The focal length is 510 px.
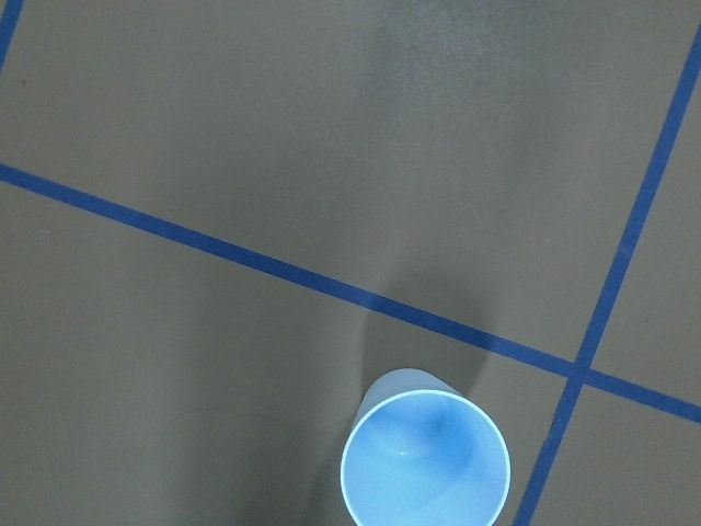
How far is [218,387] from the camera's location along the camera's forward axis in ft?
1.03

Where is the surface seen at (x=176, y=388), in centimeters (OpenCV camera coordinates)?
(-10.8, 7.9, 31.4)

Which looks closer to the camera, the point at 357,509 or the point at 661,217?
the point at 357,509

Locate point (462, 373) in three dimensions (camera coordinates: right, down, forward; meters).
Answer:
(0.069, 0.069, 0.311)

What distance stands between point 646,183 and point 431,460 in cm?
21.0

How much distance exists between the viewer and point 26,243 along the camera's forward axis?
30.9 centimetres

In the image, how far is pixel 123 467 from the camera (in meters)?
0.32

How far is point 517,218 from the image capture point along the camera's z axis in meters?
0.30

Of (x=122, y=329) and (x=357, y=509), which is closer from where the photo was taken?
(x=357, y=509)

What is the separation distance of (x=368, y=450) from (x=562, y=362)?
5.11 inches

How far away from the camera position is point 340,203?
30.5cm

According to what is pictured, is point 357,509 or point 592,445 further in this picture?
point 592,445

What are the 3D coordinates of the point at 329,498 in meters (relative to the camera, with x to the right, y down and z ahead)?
(-0.014, 0.149, 0.317)

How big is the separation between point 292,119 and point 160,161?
84 millimetres

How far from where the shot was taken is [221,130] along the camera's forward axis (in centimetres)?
30.3

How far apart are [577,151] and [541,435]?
17.5cm

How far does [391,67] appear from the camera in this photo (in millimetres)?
300

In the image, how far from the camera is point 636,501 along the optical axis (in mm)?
314

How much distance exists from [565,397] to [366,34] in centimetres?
25.1

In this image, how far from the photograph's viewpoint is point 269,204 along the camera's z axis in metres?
0.31

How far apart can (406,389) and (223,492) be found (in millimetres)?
159
